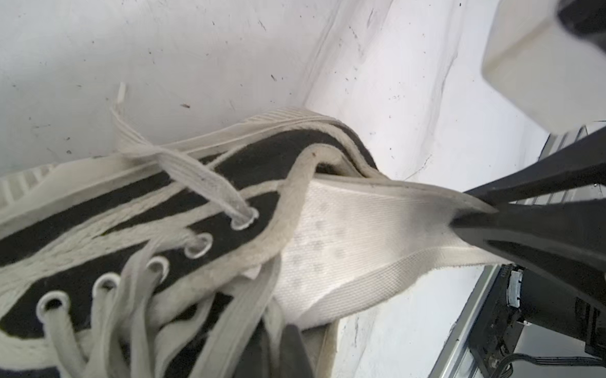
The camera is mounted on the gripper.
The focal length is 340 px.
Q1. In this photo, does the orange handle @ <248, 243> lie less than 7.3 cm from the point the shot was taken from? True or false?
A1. Not in the image.

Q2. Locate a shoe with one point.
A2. <90, 219>

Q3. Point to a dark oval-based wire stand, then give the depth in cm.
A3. Not in this picture.

